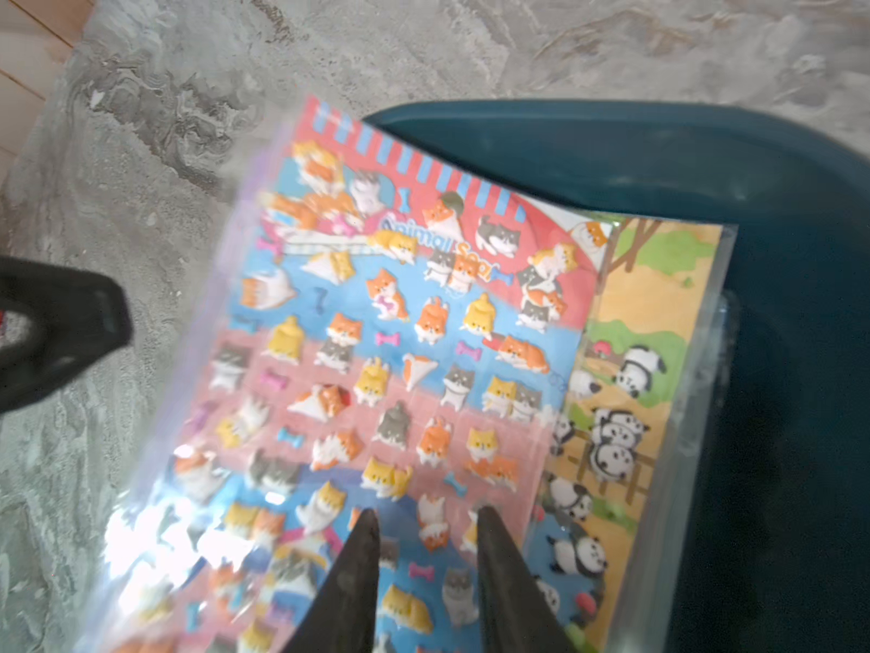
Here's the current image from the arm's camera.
### Could you tell me how far to the left or right the storage box at pixel (833,227) is from the fingers?
Options: right: 3 in | left: 3 in
right: 3 in

### Along the approach direction, how far must the gripper still advance to reach the stickers at pixel (382,338)?
Options: 2 in | 1 in | 3 in | 5 in
1 in

### What up/down adjustment of the end effector, in its own frame, centers it on the storage box at pixel (833,227)?
Options: up: 3 in | down: 3 in
up: 3 in

